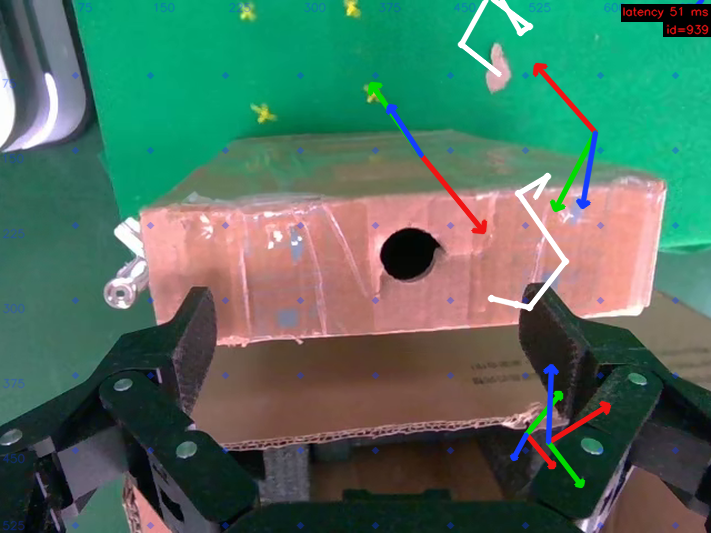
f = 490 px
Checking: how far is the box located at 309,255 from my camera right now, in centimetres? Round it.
about 15cm
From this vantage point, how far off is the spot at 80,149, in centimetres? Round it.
about 36cm
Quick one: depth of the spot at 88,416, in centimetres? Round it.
about 10cm
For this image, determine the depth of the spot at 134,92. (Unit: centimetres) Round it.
about 34cm
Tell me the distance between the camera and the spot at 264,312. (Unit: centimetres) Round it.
about 16cm
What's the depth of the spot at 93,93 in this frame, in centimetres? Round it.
about 34cm
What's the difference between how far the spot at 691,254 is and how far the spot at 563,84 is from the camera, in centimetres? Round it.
about 6cm
